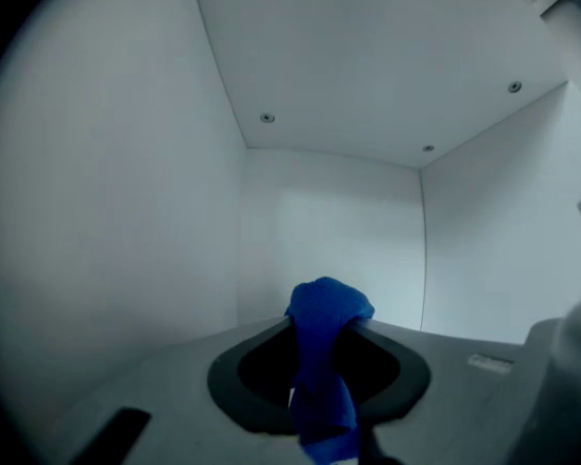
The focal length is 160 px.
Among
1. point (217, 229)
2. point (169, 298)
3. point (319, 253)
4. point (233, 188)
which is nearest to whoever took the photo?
point (169, 298)

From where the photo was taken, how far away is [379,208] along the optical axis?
20.1 centimetres

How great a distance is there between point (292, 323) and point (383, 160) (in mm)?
243

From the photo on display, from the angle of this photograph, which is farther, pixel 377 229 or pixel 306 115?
pixel 377 229

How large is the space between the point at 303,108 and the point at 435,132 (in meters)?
0.152

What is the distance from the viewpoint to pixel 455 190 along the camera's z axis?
140 millimetres

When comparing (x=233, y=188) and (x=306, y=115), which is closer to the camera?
(x=306, y=115)

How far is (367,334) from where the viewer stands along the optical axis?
6.2 centimetres

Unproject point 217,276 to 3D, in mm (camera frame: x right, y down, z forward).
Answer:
(-67, 39, 137)

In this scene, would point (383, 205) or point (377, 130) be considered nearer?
point (377, 130)

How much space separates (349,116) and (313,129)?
44 mm

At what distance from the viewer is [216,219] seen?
13.5cm

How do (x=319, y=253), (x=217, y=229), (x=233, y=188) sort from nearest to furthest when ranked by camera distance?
(x=217, y=229)
(x=233, y=188)
(x=319, y=253)

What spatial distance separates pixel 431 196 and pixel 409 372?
25.3cm

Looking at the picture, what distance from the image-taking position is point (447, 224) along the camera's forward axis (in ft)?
0.506

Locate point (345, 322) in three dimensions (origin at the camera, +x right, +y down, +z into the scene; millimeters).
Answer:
(31, 52, 79)

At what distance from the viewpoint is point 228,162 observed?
152 mm

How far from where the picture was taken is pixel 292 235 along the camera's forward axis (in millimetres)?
197

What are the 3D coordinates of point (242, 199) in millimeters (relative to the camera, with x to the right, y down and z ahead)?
(-61, -42, 200)

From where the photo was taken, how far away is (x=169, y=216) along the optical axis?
77mm

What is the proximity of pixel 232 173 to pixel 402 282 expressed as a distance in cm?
26.5

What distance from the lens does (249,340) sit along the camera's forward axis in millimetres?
65

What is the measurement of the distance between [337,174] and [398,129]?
0.094 meters
